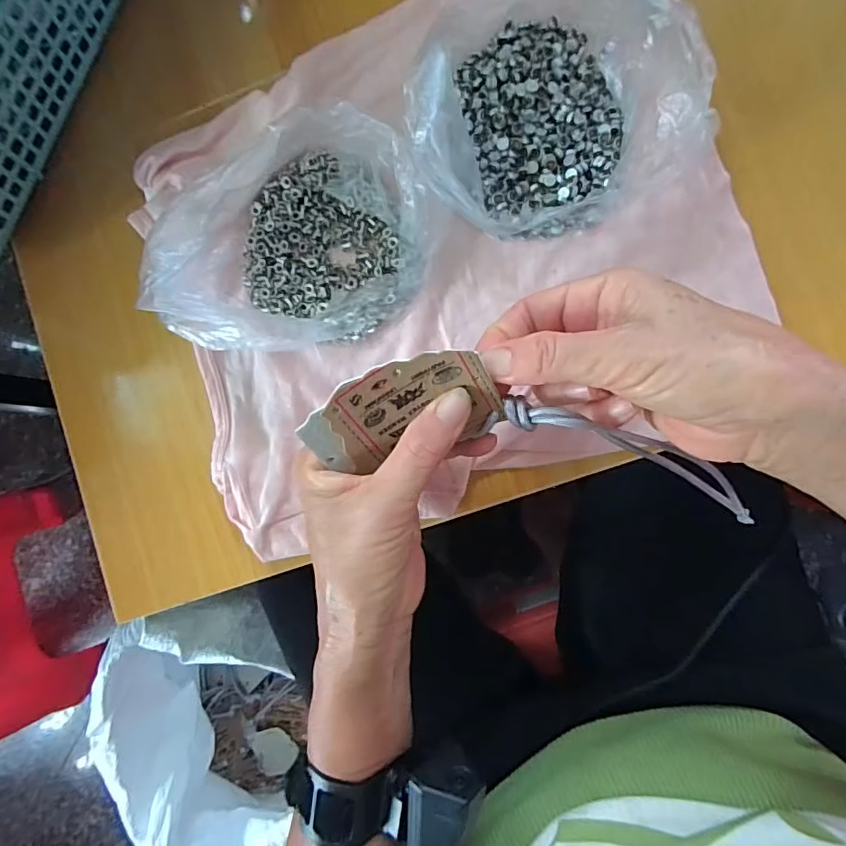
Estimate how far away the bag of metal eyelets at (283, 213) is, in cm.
27.2
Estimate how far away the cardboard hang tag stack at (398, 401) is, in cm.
21.9
